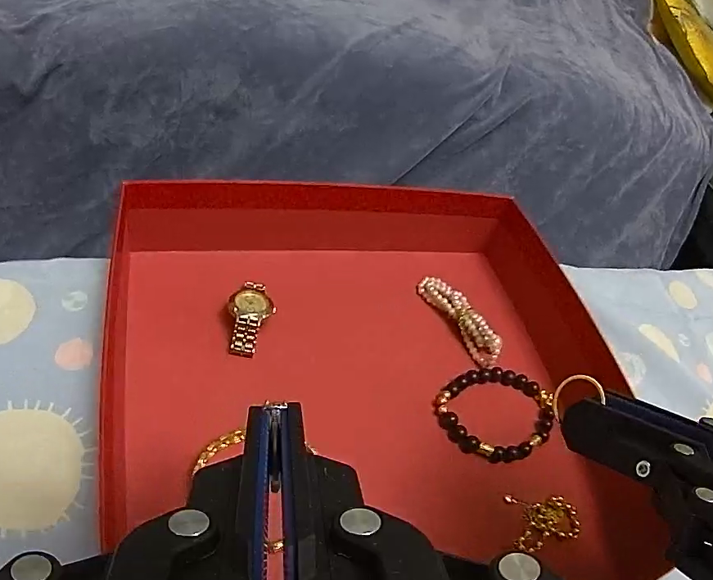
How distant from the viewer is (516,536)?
21.2 centimetres

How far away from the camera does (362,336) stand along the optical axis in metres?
0.27

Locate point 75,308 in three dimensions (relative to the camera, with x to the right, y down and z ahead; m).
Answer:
(-0.144, 0.009, 0.233)

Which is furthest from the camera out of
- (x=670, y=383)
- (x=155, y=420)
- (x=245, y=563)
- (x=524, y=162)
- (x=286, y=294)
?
(x=524, y=162)

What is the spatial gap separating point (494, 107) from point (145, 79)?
528mm

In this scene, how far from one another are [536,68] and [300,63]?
427 mm

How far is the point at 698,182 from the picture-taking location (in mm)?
991

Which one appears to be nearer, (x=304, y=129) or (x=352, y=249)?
(x=352, y=249)

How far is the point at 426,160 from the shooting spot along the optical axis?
770mm

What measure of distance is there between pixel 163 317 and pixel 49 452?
0.09 meters

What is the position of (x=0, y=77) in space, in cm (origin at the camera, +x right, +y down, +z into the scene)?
(-45.9, -29.0, 50.7)

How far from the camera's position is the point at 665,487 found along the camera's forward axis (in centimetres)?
12.2

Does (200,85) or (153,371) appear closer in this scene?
(153,371)

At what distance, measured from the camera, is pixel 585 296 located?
0.35 m

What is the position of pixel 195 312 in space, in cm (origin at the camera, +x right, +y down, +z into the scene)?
(-8.2, 1.2, 25.1)

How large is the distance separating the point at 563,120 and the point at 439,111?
255 millimetres

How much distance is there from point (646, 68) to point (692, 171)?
26.7 centimetres

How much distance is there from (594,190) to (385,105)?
1.522 feet

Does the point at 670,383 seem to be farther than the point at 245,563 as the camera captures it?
Yes

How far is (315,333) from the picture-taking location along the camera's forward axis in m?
0.26

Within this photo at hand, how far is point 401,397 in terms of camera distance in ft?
0.82

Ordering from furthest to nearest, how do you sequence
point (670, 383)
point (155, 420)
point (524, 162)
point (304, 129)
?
point (524, 162) > point (304, 129) > point (670, 383) > point (155, 420)

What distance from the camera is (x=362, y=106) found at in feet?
2.27
